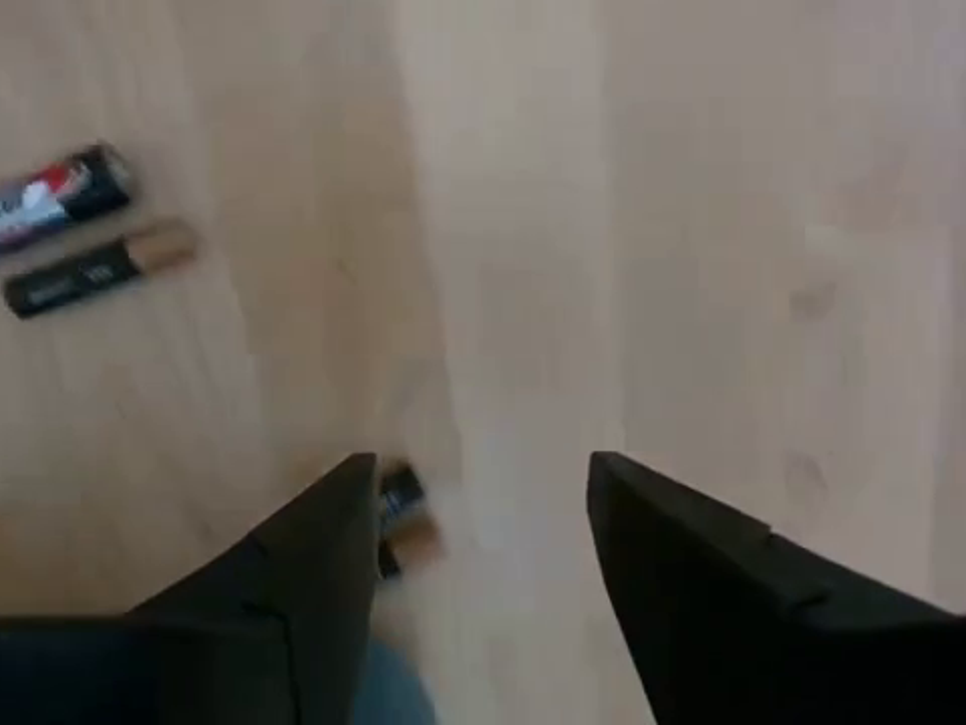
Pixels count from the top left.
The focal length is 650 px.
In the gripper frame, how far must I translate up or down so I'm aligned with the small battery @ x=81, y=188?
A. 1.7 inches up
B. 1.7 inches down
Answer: A
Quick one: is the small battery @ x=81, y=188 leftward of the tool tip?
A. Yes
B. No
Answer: A
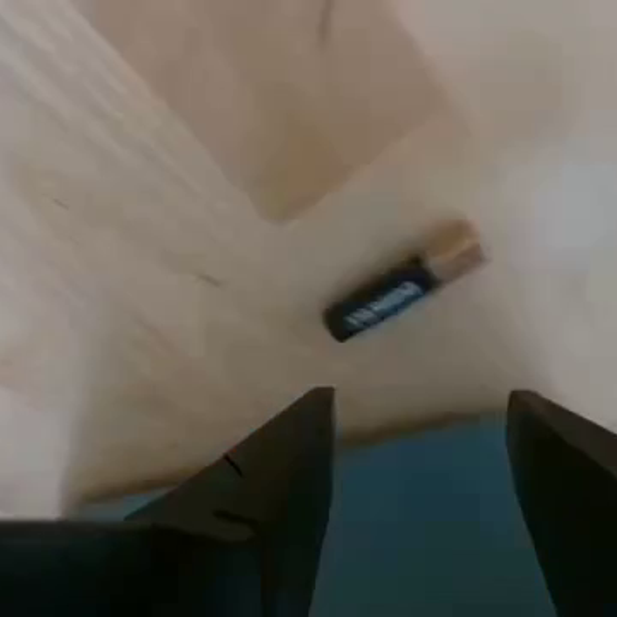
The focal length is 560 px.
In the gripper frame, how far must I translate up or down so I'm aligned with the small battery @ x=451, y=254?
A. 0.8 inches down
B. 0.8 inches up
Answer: B
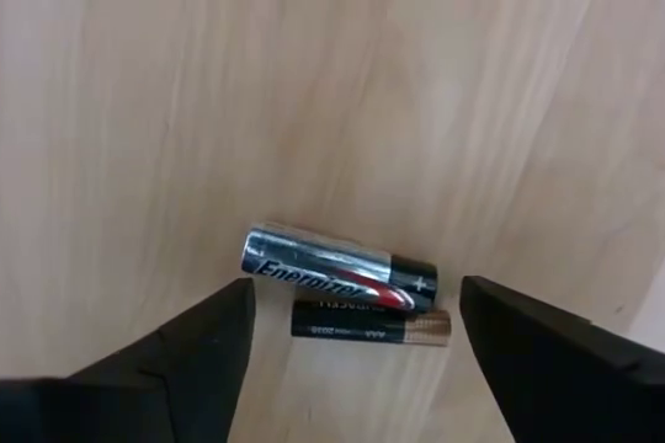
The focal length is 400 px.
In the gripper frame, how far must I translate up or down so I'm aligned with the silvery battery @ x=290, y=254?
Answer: 0.7 inches up
